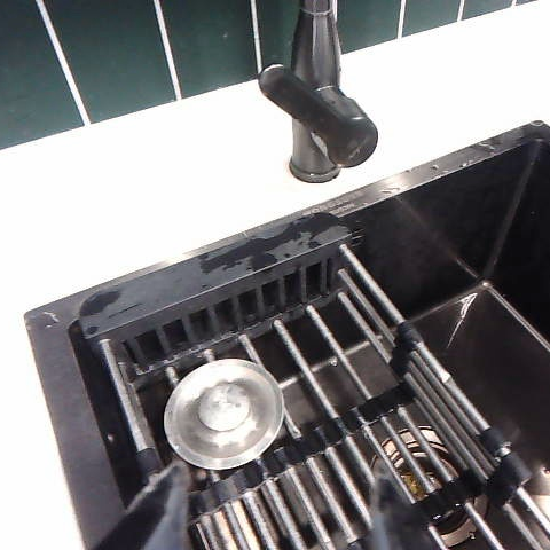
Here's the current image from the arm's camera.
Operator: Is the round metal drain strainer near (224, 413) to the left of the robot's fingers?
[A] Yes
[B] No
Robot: [A] Yes
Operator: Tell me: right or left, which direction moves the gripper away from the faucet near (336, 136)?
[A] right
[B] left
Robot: [B] left
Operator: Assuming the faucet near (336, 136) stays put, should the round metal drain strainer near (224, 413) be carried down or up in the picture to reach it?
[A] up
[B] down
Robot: [A] up
